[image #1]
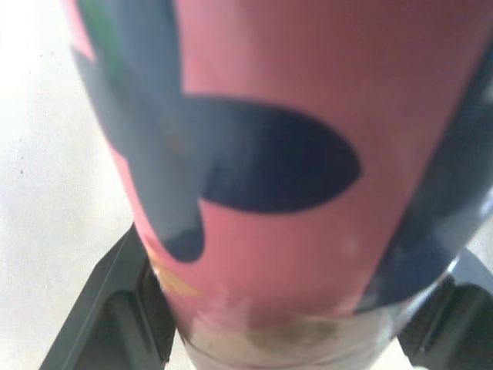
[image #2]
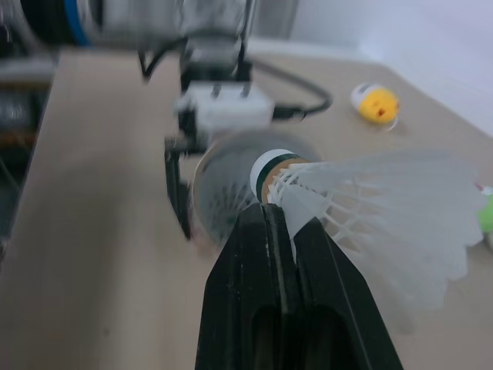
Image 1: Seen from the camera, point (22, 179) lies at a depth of 160 millimeters.
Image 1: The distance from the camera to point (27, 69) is 176 millimeters.
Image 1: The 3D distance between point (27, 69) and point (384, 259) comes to 213 millimeters.
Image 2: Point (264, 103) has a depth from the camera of 203 millimeters.
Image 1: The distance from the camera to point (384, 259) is 54 millimeters.
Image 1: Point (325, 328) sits 63 millimeters from the camera.
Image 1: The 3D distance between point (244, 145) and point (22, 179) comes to 168 millimeters.
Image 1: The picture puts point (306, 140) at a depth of 42 millimeters.
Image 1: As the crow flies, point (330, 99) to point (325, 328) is 48 millimeters.
